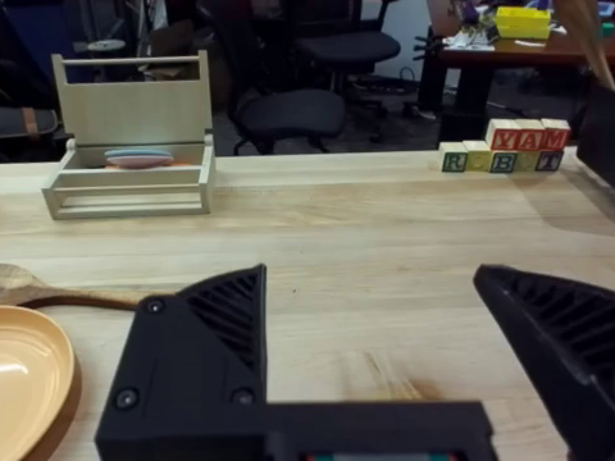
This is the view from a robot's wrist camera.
Q: Is it more than 200 centimetres from the camera to the point at (x=370, y=126)?
[A] Yes
[B] No
A: A
Q: For this image, determine the depth of the point at (x=383, y=386).
[A] 75.6 centimetres
[B] 35.2 centimetres
A: B
Q: From the point at (x=76, y=272), how far is the point at (x=169, y=237)?
[A] 22.0 centimetres
[B] 105.2 centimetres
[C] 48.2 centimetres
[D] 10.1 centimetres
A: D
Q: What distance separates the point at (x=40, y=74) from the camera?
[A] 76.5 centimetres
[B] 47.0 centimetres
[C] 124.5 centimetres
A: C
Q: How far from the camera would you say the point at (x=169, y=237) is?
[A] 25.0 centimetres
[B] 49.9 centimetres
A: B
